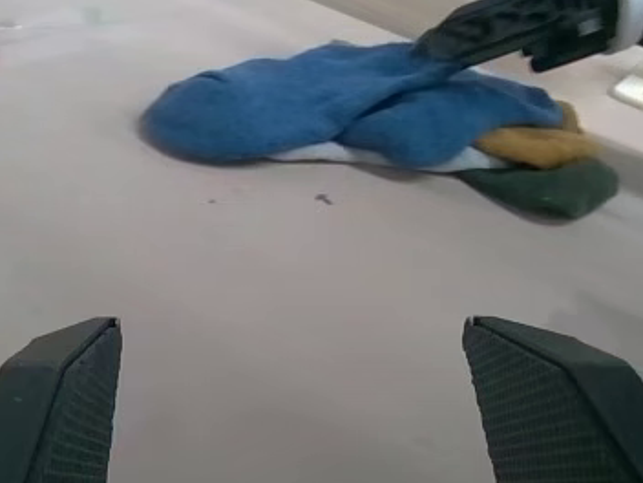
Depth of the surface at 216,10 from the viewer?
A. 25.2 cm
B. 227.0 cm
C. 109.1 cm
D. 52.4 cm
D
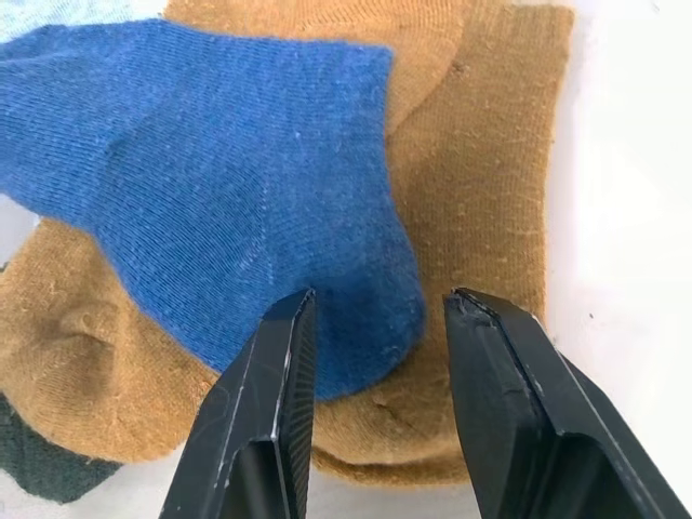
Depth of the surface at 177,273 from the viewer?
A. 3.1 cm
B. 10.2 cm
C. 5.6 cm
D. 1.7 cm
B
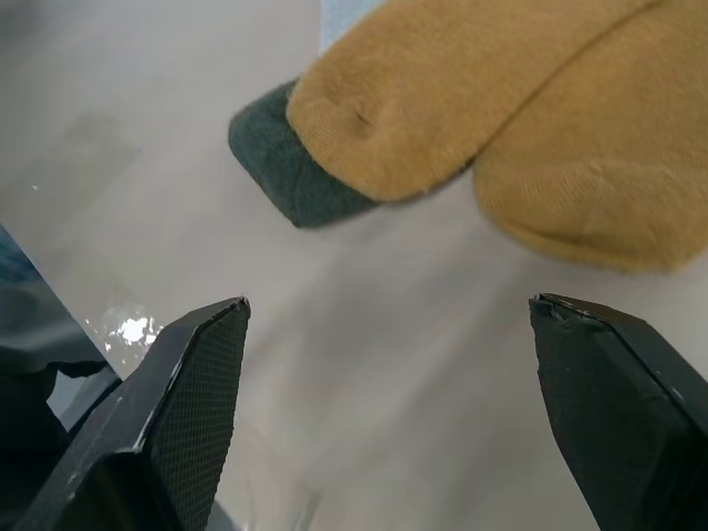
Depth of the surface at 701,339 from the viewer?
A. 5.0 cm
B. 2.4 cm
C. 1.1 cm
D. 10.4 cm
D
